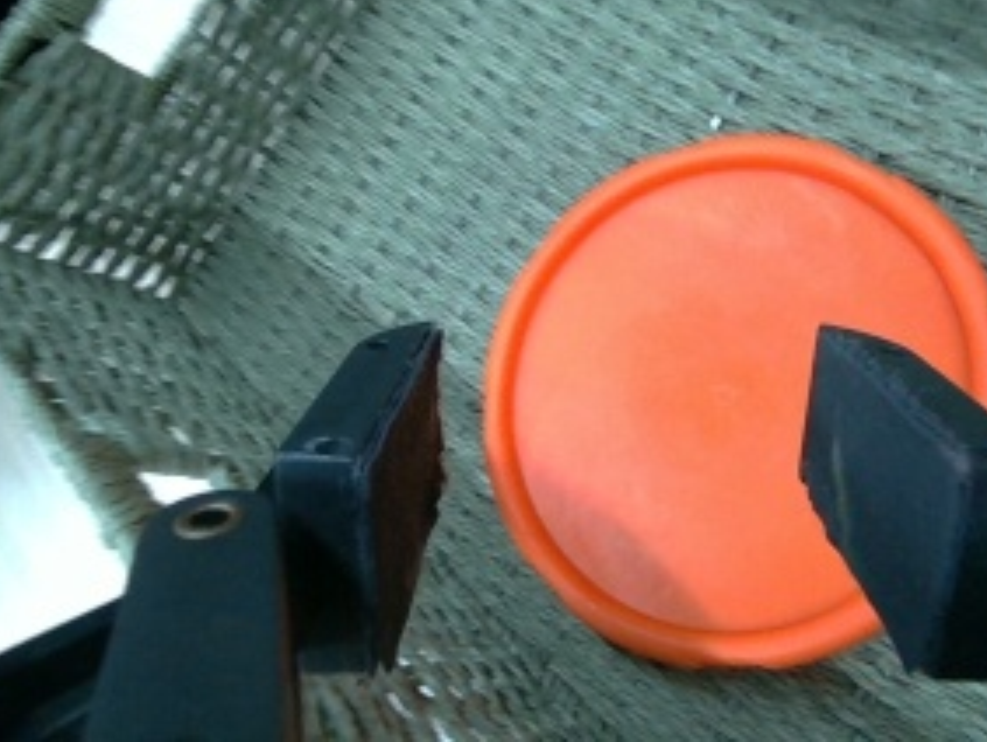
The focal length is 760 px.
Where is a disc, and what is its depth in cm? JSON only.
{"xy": [736, 393], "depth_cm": 21.6}
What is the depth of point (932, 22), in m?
0.23
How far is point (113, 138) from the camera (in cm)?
29.3
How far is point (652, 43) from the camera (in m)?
0.28
